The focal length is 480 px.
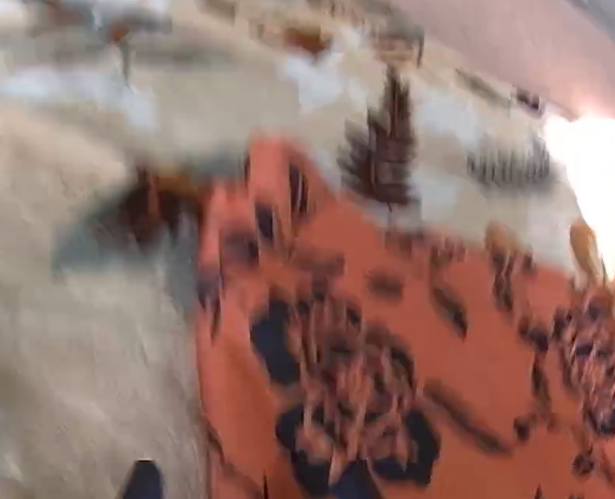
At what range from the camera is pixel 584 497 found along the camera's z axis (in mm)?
174

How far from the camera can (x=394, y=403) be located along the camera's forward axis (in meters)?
0.160

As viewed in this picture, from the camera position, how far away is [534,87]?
0.594 metres

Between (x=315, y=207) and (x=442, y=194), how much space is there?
16.6 centimetres

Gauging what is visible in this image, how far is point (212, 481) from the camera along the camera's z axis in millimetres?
111

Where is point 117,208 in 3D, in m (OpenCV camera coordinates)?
(-0.078, -0.019, 0.189)

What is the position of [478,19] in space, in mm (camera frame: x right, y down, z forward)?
(223, -304, 546)

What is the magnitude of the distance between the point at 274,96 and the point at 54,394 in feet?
0.804

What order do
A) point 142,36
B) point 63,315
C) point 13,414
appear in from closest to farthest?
point 13,414 → point 63,315 → point 142,36

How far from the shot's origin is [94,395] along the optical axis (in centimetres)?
13.4

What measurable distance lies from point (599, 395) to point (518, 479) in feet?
0.337

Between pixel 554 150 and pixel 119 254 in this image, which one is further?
pixel 554 150

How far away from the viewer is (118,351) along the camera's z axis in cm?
14.8

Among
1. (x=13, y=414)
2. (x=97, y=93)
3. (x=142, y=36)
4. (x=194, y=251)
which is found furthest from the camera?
(x=142, y=36)

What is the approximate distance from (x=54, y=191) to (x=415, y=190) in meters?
0.223

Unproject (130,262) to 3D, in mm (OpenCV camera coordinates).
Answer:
(-67, 4, 176)

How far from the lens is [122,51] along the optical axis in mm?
275

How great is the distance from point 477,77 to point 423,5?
112 mm

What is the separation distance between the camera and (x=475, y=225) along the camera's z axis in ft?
1.078

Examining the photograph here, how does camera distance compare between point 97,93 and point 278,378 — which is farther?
point 97,93

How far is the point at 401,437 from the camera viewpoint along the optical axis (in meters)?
0.152

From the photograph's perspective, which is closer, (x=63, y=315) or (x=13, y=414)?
(x=13, y=414)
